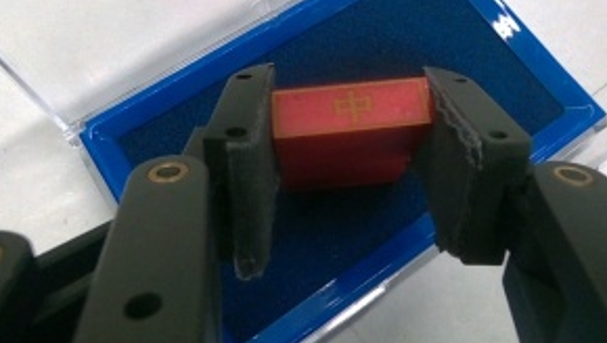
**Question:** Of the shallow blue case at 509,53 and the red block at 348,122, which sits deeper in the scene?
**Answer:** The farther one is the shallow blue case.

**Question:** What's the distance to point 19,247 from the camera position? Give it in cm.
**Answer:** It's 6 cm away.

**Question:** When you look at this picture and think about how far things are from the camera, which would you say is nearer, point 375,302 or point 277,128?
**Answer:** Looks like point 277,128.

